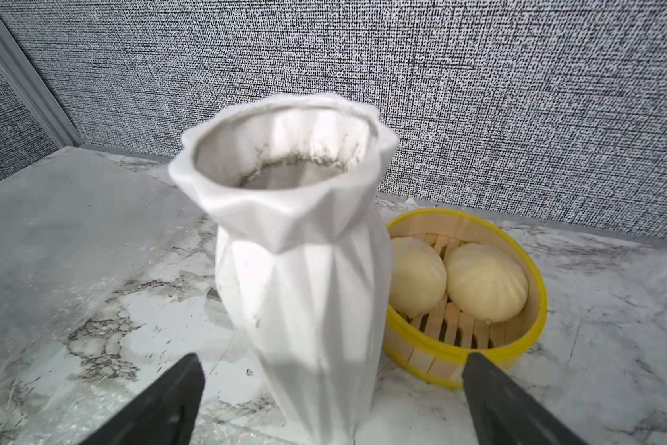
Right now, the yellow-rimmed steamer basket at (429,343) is 14.7 cm from the gripper tips.
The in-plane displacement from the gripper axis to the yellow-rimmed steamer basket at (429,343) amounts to 7.6 cm right and 9.0 cm down.
